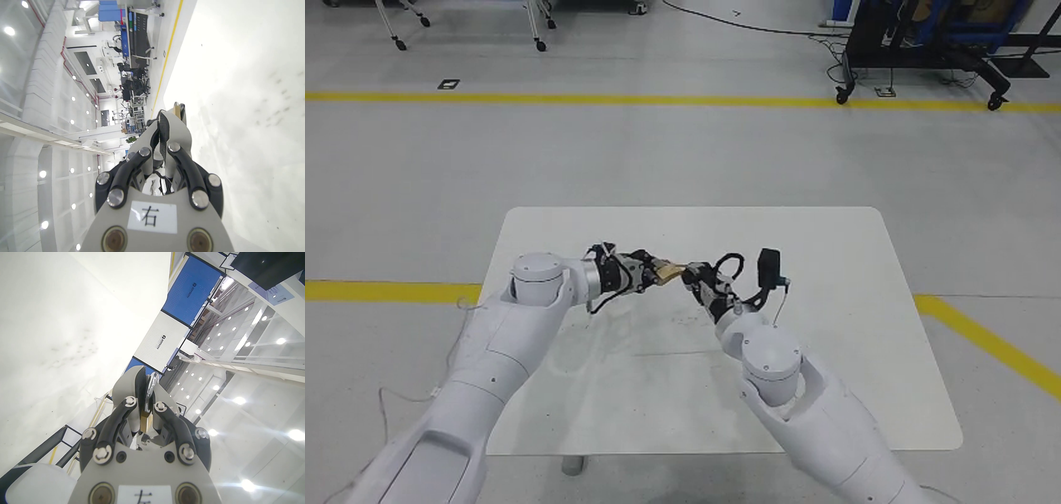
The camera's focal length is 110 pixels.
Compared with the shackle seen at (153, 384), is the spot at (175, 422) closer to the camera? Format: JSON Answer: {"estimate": true}
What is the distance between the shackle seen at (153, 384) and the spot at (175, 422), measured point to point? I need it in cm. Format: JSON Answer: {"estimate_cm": 4.8}
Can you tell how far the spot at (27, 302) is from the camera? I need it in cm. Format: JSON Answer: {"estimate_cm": 8.8}
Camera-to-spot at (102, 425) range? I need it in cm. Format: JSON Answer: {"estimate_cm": 8.1}
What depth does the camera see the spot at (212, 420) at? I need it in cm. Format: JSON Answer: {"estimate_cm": 485.7}
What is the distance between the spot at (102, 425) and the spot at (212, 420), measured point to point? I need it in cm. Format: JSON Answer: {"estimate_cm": 583.4}
